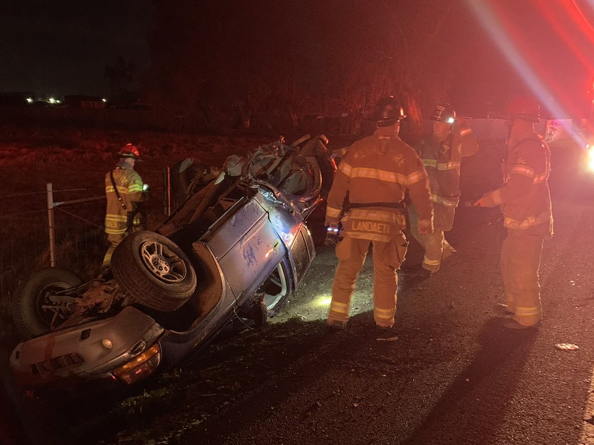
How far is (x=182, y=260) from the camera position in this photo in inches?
163

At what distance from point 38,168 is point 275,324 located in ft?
56.6

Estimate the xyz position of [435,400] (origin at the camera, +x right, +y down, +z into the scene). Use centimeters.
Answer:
(88, 113, 371)

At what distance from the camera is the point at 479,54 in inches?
1361

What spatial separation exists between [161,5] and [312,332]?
155 ft

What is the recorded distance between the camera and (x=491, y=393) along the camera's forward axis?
380cm

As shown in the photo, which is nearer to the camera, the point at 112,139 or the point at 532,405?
the point at 532,405

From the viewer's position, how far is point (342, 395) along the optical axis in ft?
12.4

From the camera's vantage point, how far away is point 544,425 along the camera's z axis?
3434mm

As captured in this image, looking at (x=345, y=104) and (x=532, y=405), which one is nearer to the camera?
(x=532, y=405)

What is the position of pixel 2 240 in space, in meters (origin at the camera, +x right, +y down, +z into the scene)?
(-4.33, 0.26, 8.28)

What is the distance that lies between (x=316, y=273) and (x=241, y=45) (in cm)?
4286

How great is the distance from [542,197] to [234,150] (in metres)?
24.9

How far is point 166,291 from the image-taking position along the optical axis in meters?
3.76

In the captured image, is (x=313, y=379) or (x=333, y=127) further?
(x=333, y=127)

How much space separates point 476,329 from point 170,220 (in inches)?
110

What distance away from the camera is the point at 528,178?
5.04 metres

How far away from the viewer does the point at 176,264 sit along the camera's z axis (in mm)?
4112

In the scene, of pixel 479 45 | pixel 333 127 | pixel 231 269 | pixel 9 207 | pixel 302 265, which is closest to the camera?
pixel 231 269

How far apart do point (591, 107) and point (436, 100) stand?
72.8 ft

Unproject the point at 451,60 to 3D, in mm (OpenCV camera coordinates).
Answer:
(8878, -9349, 33250)

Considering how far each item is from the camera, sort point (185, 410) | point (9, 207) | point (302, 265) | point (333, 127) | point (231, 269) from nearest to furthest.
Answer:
point (185, 410), point (231, 269), point (302, 265), point (9, 207), point (333, 127)

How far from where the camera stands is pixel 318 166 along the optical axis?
5.52 meters
